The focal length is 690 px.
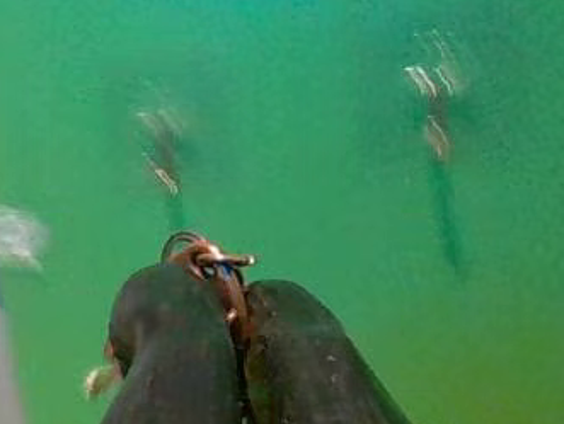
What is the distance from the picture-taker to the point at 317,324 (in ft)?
0.269

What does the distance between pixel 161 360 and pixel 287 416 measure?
1.4cm

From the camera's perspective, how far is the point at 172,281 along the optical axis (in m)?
0.088

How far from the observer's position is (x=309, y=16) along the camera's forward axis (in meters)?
0.224

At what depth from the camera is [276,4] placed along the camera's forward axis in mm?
225

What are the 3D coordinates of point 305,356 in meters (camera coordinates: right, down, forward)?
(0.002, 0.015, 0.074)

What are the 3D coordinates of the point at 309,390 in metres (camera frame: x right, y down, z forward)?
(0.003, 0.018, 0.068)

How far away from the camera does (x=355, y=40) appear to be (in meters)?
0.224

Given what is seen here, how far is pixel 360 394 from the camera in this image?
0.068m

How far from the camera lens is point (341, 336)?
8.0cm

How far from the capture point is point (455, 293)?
0.237 meters

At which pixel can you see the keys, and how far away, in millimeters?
[208,266], 103 millimeters

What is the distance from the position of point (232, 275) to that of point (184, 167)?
0.481 ft

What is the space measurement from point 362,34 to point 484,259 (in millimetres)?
82

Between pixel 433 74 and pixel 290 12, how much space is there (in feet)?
0.158

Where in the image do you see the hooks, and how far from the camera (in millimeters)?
[162, 145], 245 millimeters
